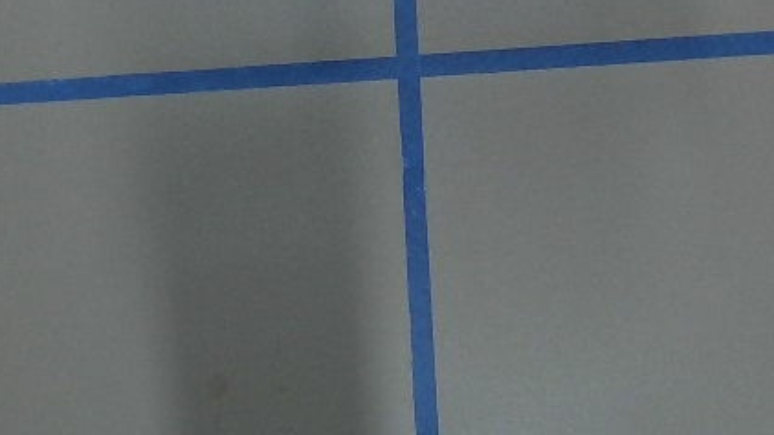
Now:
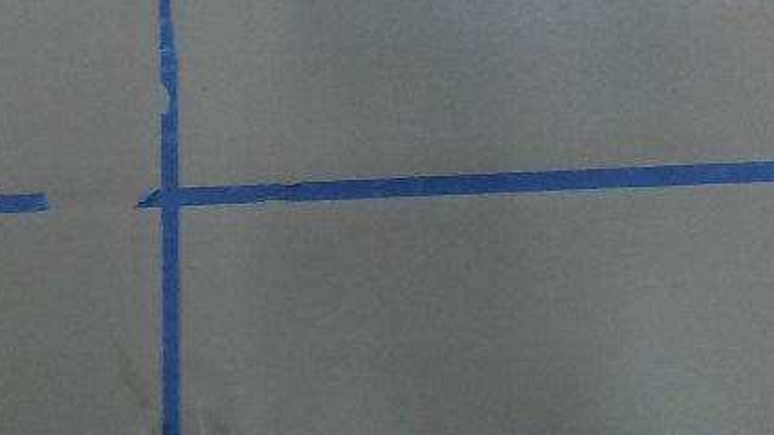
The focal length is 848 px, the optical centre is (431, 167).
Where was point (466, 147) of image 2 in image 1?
out of view
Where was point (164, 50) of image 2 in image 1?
out of view
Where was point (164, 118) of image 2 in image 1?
out of view
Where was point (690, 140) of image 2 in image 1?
[114, 49]
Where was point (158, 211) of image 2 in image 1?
out of view
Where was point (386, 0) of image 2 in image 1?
out of view
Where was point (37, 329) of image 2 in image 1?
out of view
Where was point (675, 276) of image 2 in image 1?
[99, 196]
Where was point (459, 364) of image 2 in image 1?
out of view
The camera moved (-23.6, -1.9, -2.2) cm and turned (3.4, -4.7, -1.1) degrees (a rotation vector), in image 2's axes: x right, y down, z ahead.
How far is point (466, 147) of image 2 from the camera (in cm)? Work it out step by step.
Same point in image 1: out of view, so can't triangulate
Depth ~ 43.0 cm
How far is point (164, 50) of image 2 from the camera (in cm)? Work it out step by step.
Same point in image 1: out of view, so can't triangulate
Depth ~ 45.8 cm
